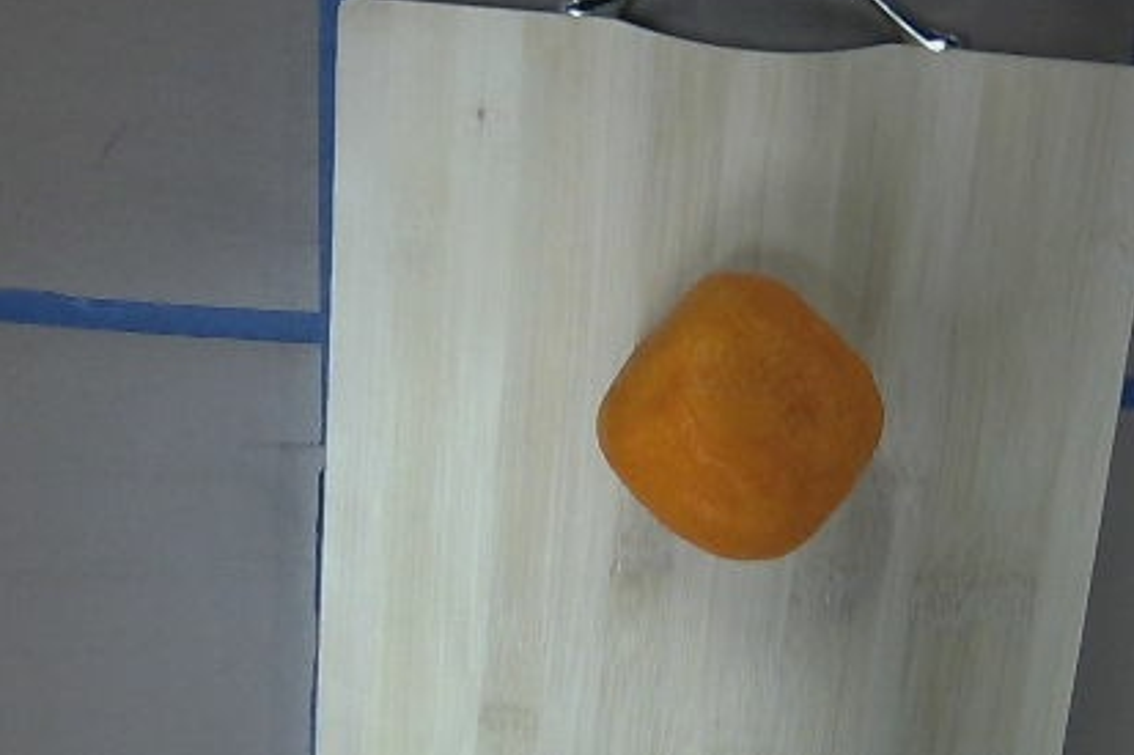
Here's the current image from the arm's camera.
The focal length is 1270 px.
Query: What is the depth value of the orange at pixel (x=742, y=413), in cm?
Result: 31.8cm from the camera.
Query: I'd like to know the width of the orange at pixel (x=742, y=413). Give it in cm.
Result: It measures about 6.5cm.
